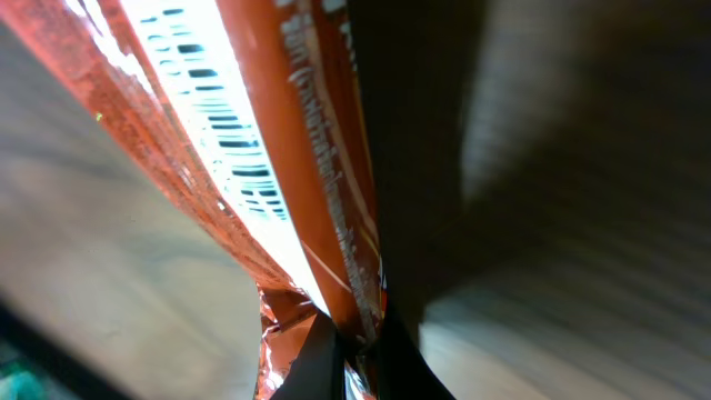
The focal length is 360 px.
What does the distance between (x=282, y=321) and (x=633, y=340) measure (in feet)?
0.243

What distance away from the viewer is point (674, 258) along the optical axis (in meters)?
0.061

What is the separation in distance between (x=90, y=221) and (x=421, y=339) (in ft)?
0.470

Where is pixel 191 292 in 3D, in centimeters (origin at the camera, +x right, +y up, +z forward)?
(-6.3, -3.7, 14.2)

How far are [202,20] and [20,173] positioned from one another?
0.571ft

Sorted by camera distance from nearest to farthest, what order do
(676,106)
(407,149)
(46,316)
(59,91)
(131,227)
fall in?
(676,106) < (407,149) < (59,91) < (131,227) < (46,316)

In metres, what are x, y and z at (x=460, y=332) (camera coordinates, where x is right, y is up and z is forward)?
(0.027, -0.034, 0.090)

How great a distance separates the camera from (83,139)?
4.89 inches

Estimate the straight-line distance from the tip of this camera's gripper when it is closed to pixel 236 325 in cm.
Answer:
6.4

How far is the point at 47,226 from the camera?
174 millimetres

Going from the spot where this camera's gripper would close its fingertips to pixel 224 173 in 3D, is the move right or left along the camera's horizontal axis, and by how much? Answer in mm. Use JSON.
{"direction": "left", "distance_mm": 20}

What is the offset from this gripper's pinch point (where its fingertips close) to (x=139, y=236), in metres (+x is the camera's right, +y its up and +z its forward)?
(-0.082, 0.020, 0.044)

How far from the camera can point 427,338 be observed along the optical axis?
0.314ft

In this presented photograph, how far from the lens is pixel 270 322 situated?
89mm

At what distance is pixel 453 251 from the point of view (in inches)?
3.12

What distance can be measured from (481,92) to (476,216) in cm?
2.5

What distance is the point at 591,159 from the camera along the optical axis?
59 mm

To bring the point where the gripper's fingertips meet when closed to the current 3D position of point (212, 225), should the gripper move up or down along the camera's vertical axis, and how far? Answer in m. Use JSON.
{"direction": "up", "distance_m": 0.030}

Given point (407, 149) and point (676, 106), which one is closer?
point (676, 106)

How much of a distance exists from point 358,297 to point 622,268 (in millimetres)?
49

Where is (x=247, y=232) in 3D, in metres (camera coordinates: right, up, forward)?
(-0.020, -0.006, 0.067)

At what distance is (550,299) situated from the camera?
2.93 inches

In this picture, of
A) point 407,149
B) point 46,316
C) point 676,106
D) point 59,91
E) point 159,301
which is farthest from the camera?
point 46,316

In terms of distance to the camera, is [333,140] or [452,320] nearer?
[333,140]

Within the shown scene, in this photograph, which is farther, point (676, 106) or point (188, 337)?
point (188, 337)

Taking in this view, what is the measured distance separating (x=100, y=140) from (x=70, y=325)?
184mm

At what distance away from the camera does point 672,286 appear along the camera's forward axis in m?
0.063
